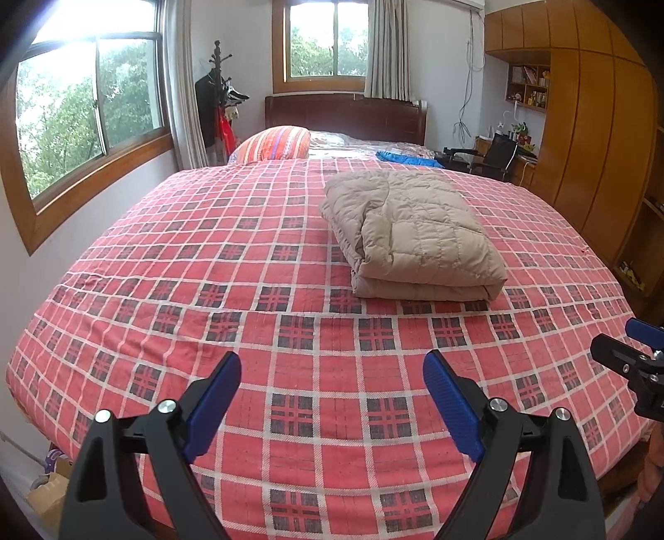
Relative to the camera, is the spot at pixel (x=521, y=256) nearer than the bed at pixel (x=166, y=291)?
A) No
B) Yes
A) No
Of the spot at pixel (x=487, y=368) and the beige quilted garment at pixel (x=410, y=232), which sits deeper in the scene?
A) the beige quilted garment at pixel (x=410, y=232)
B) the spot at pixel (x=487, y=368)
A) the beige quilted garment at pixel (x=410, y=232)
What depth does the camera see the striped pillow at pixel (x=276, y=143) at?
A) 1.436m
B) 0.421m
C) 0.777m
A) 1.436m
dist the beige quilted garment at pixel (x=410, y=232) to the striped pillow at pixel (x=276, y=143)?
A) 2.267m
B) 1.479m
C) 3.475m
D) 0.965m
B) 1.479m
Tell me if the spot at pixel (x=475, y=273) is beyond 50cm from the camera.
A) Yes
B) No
B) No
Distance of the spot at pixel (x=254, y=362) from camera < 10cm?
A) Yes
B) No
B) No
